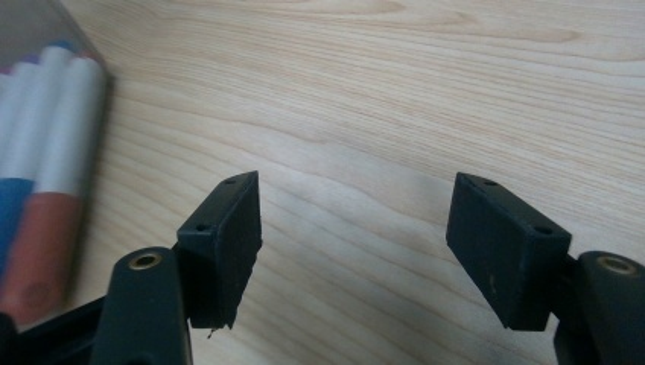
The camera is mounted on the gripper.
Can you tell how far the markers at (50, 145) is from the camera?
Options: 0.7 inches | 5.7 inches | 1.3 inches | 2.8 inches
5.7 inches
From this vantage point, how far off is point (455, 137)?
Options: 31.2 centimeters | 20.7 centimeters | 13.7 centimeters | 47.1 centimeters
13.7 centimeters
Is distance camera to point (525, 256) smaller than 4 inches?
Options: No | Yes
Yes
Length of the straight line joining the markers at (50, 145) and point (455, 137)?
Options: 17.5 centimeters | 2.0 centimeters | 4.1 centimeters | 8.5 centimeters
17.5 centimeters
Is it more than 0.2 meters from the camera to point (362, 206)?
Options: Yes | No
No
